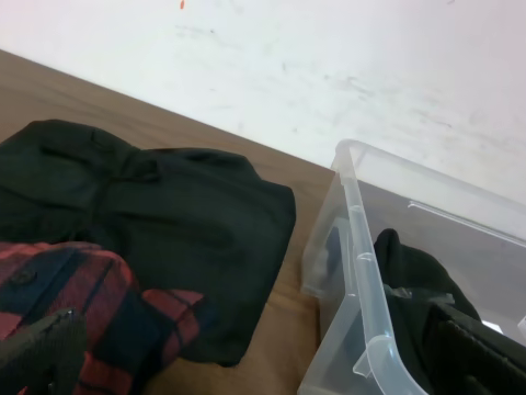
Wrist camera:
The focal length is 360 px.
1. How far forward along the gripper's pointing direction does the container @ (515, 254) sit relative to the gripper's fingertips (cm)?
25.3 cm.
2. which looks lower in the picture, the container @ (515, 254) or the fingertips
In the picture, the fingertips appear lower than the container @ (515, 254).
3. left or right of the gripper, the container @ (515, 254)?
For the container @ (515, 254), it's right.
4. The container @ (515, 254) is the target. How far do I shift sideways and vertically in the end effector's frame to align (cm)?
Go 29.8 cm to the right and 15.5 cm down.
